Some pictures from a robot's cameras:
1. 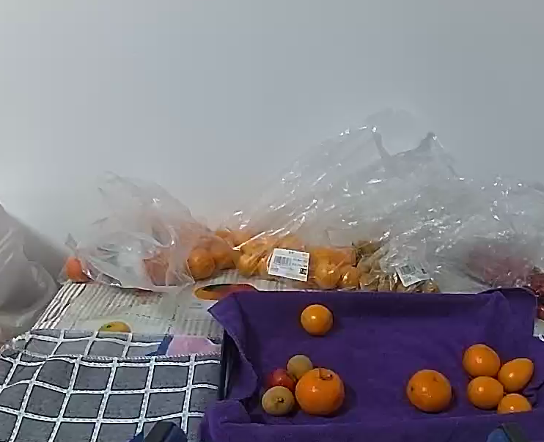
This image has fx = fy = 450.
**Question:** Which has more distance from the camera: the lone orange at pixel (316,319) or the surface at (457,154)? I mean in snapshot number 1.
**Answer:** The surface at (457,154)

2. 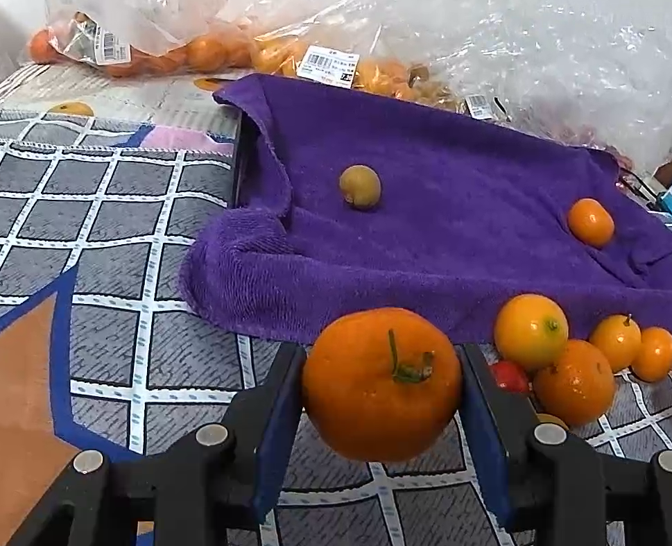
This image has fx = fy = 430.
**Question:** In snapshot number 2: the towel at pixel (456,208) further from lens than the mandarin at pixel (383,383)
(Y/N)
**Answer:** Y

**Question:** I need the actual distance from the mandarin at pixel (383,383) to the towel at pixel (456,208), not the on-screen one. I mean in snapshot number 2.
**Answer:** 21.2 cm

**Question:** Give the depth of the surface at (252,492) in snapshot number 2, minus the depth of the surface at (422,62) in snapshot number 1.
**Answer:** -52.0 cm

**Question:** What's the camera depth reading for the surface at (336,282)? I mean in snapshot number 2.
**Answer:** 15.7 cm

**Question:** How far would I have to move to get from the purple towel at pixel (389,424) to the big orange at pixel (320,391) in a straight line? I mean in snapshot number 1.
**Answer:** 6.7 cm

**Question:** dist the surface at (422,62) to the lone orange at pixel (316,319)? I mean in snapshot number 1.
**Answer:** 38.9 cm

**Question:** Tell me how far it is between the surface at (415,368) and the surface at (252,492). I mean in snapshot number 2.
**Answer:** 4.7 cm

